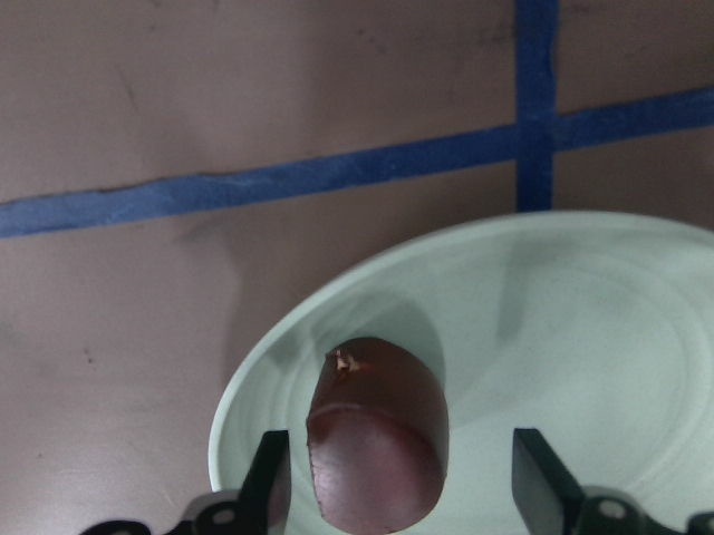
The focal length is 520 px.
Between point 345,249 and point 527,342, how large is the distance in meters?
0.07

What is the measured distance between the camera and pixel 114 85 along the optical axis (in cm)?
12.5

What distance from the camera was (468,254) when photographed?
145 mm

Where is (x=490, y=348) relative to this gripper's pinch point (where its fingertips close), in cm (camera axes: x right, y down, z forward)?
(3.0, -3.2, 0.8)

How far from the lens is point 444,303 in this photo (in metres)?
0.16

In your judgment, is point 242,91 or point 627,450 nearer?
point 242,91

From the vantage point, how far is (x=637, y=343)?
6.66 inches

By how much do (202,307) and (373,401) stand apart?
6.2 centimetres

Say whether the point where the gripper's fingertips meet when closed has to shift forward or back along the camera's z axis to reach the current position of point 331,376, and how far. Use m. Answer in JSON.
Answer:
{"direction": "back", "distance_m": 0.019}

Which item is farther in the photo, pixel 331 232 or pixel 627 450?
pixel 627 450

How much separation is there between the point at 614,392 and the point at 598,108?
10.3cm

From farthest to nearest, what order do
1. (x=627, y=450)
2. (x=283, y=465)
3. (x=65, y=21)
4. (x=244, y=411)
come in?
(x=627, y=450) > (x=244, y=411) > (x=283, y=465) > (x=65, y=21)

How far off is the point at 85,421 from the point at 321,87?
0.485 ft

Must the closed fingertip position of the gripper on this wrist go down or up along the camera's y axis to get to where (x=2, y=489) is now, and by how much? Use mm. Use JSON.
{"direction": "down", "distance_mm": 32}

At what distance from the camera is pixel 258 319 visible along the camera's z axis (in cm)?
16.3

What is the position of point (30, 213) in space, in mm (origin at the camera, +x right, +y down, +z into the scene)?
(-92, -15, 142)

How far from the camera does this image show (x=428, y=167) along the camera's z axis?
0.455 ft

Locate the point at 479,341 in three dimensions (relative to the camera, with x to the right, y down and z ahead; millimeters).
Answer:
(38, 24, 166)

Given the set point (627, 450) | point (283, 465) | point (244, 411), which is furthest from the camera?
point (627, 450)

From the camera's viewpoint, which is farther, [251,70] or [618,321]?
[618,321]

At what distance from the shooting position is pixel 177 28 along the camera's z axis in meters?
0.12

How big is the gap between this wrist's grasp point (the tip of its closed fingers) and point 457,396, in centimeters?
3.2

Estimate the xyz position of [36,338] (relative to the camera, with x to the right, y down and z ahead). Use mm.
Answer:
(-105, 23, 165)

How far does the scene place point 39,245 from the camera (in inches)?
5.81

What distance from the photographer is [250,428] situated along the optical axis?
169 millimetres

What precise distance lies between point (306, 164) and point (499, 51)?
0.06 meters

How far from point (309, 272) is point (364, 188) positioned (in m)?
0.03
